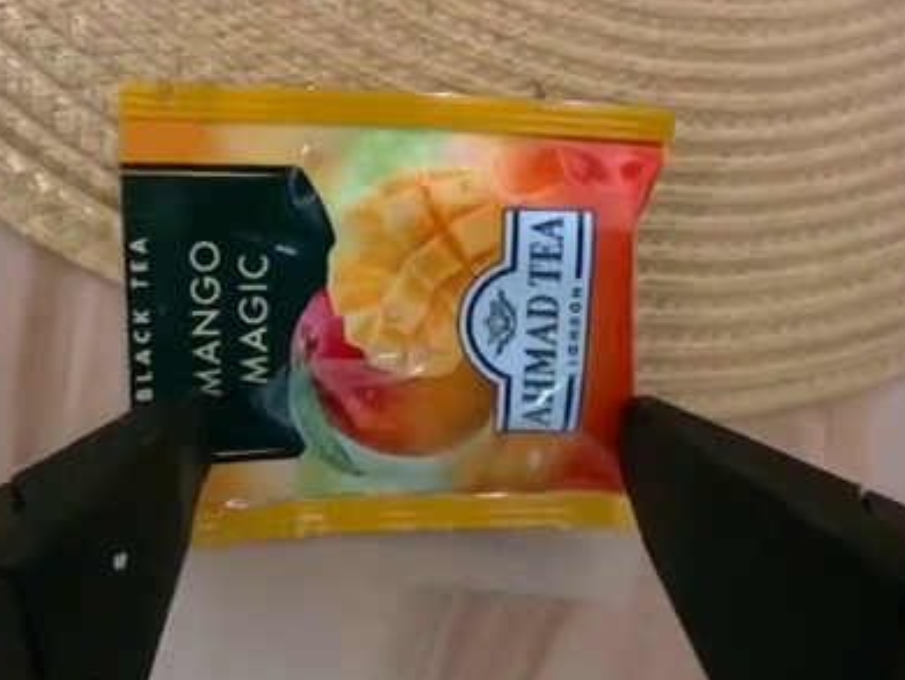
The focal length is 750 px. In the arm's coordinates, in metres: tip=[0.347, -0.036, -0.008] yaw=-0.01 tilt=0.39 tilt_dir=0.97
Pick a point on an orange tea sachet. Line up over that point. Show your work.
Orange tea sachet: at (388, 342)
Where the gripper would land: (417, 425)
Error right in the picture ≈ -0.004 m
Error up in the picture ≈ 0.013 m
Picture right, in the arm's axes = (cos(yaw), sin(yaw)) = (cos(-0.01), sin(-0.01)) = (1.000, -0.010)
Picture up, in the arm's axes = (-sin(yaw), cos(yaw)) = (0.010, 1.000)
Move = error right × picture right + error up × picture up = -0.004 × (1.000, -0.010) + 0.013 × (0.010, 1.000) = (-0.004, 0.013) m
New position = tip + move = (0.347, -0.036) + (-0.004, 0.013) = (0.343, -0.023) m
Distance to move = √((-0.004)² + 0.013²) = 0.014 m
Lined up already (within 0.02 m)? 0.014 < 0.02, so yes
